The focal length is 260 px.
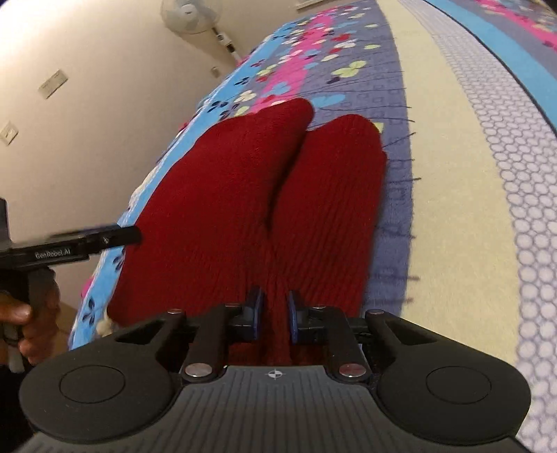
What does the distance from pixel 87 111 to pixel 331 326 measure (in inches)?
62.24

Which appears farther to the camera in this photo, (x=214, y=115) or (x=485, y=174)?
(x=214, y=115)

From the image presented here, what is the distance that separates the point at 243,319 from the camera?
95mm

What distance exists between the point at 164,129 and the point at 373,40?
139.5 cm

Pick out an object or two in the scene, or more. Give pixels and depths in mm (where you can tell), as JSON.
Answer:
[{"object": "fan", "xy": [189, 13]}, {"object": "blanket", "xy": [348, 56], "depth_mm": 478}, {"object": "red knit garment", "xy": [243, 194]}]

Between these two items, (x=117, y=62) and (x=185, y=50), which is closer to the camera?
(x=117, y=62)

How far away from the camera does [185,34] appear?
1.48m

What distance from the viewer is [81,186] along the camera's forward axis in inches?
42.29

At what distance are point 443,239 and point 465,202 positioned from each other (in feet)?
0.15

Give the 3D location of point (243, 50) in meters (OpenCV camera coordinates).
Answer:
(-0.257, -1.467, 1.719)

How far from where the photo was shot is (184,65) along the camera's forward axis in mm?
1548

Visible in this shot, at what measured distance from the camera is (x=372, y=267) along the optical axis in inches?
7.89

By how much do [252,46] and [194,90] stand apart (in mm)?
604

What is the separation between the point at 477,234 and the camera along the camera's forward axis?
0.17 meters

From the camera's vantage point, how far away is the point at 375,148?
20.9 cm

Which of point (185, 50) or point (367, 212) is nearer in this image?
point (367, 212)

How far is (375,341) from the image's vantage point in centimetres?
7.7

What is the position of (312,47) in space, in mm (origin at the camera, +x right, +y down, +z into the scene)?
(110, -550, 627)
